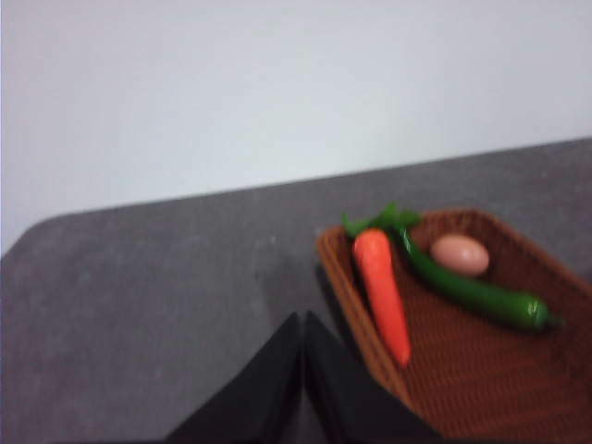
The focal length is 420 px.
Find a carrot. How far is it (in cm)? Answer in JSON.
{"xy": [381, 291], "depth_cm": 38.5}
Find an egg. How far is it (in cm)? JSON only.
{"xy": [460, 254], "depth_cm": 42.8}
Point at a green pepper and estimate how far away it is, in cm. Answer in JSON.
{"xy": [462, 288], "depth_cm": 39.9}
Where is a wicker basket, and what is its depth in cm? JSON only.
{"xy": [481, 371], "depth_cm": 34.2}
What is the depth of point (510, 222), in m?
0.569
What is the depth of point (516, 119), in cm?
79.6
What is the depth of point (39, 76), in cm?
61.2
